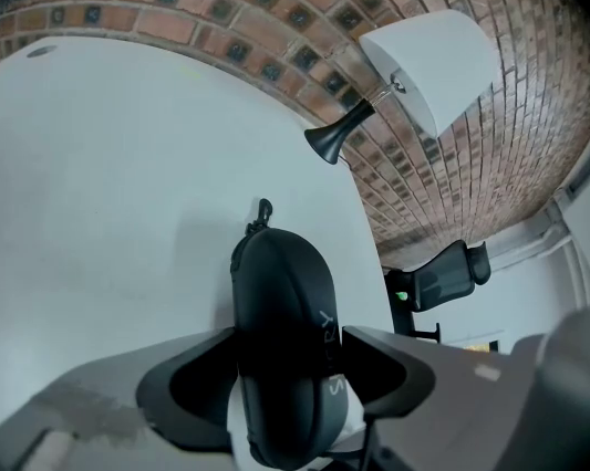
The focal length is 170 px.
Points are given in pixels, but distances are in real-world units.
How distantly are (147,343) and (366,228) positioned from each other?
36.6cm

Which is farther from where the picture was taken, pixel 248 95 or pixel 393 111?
pixel 393 111

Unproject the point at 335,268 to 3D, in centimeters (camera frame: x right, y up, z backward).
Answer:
(5.3, -4.2, -21.0)

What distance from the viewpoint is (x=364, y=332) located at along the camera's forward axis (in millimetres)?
93

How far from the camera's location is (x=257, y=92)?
280 mm

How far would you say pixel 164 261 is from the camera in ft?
0.297

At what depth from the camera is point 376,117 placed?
0.373m

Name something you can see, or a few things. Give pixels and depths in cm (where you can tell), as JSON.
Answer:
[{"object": "black office chair", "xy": [446, 279]}, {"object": "case", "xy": [283, 321], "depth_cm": 9.1}]

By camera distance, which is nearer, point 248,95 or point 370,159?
point 248,95

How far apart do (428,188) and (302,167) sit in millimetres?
729

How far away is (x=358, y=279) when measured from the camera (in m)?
0.237

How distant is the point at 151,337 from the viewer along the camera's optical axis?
0.221 feet

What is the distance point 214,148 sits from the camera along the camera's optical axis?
0.156 meters

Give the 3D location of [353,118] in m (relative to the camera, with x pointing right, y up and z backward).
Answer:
(0.115, 0.226, -0.283)

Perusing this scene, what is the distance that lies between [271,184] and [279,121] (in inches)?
6.93

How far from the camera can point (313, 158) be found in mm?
299

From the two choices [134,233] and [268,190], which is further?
[268,190]

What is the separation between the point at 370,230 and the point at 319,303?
289 millimetres
